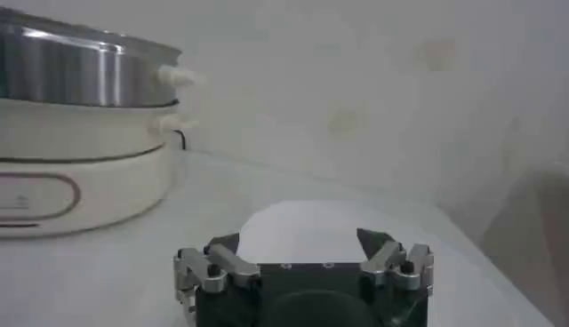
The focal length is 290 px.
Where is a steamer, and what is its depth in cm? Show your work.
Pixel: (76, 133)
Opposite edges: (95, 28), (95, 228)
Span in pixels = 228 - 28 = 200 px
Physical span ≈ 21.8 cm
Depth = focal length × physical span / span in pixels = 290 × 21.8 / 200 = 31.6 cm
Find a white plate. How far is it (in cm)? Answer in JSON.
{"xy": [328, 227], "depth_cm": 44.4}
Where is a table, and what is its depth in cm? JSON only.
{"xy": [107, 276], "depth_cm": 28.1}
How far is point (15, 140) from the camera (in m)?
0.27
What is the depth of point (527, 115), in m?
0.60
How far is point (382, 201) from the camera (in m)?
0.64
